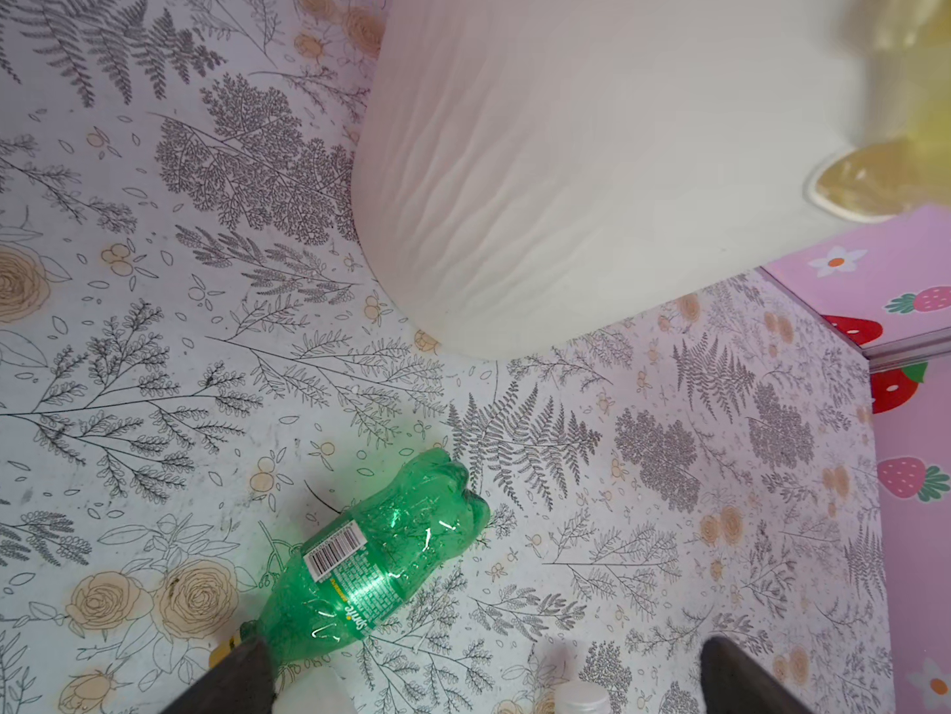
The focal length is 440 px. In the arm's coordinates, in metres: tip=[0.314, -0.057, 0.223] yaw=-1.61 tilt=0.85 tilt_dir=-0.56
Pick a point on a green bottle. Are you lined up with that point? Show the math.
Green bottle: at (376, 561)
Going straight down, the gripper lands at: (333, 586)
Error right in the picture ≈ 0.020 m
Error up in the picture ≈ 0.011 m
Picture right, in the arm's axes = (cos(yaw), sin(yaw)) = (cos(-1.61), sin(-1.61)) = (-0.039, -0.999)
Picture up, in the arm's axes = (-sin(yaw), cos(yaw)) = (0.999, -0.039)
Move = error right · picture right + error up · picture up = 0.020 · (-0.039, -0.999) + 0.011 · (0.999, -0.039) = (0.010, -0.020) m
Target = tip + move = (0.314, -0.057) + (0.010, -0.020) = (0.324, -0.077) m
Distance to move = √(0.010² + (-0.020)²) = 0.022 m
Lined up (within 0.02 m)? 0.022 ≥ 0.02, so no
